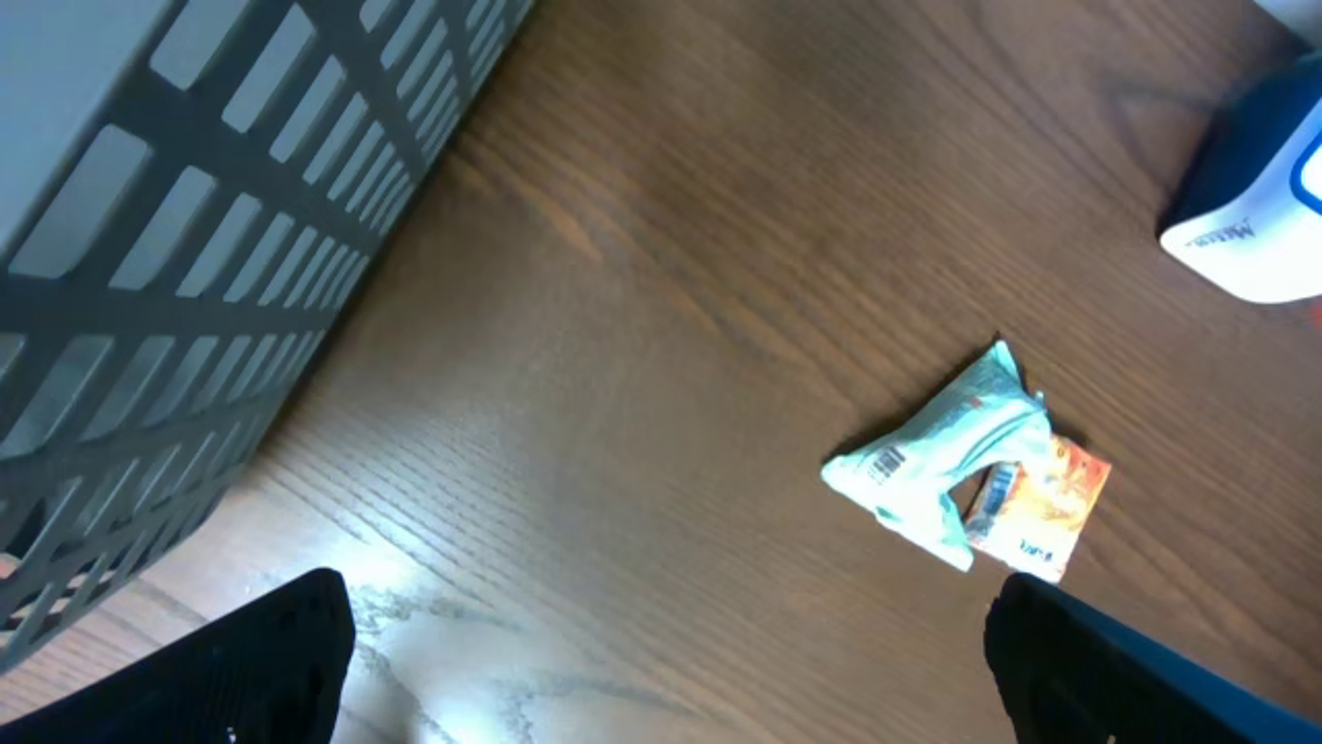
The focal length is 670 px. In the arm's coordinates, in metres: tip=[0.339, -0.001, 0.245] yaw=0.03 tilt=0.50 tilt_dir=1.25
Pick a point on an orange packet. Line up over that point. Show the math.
Orange packet: pixel (1035, 503)
Spot straight below the gripper: (570, 442)
Offset right in the image ≈ 0.245 m
Offset up in the image ≈ -0.030 m
Image right, in the arm's axes = (cos(yaw), sin(yaw)) = (cos(0.03), sin(0.03)) = (1.000, 0.030)
Image up, in the arm's axes = (-sin(yaw), cos(yaw)) = (-0.030, 1.000)
Move = offset right * image right + offset up * image up = 0.245 * (1.000, 0.030) + (-0.030) * (-0.030, 1.000) = (0.246, -0.023) m
Target = tip + move = (0.339, -0.001) + (0.246, -0.023) = (0.585, -0.024) m
Distance to move = sqrt(0.246^2 + (-0.023)^2) = 0.247 m
Already lined up (within 0.02 m)? 0.247 >= 0.02, so no
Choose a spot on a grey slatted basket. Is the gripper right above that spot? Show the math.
Grey slatted basket: pixel (191, 246)
Spot straight below the gripper: (570, 442)
Offset right in the image ≈ -0.091 m
Offset up in the image ≈ 0.060 m
Image right, in the arm's axes = (cos(yaw), sin(yaw)) = (cos(0.03), sin(0.03)) = (1.000, 0.030)
Image up, in the arm's axes = (-sin(yaw), cos(yaw)) = (-0.030, 1.000)
Move = offset right * image right + offset up * image up = -0.091 * (1.000, 0.030) + 0.060 * (-0.030, 1.000) = (-0.093, 0.057) m
Target = tip + move = (0.339, -0.001) + (-0.093, 0.057) = (0.246, 0.056) m
Distance to move = sqrt((-0.093)^2 + 0.057^2) = 0.109 m
Lined up (within 0.02 m)? 0.109 >= 0.02, so no
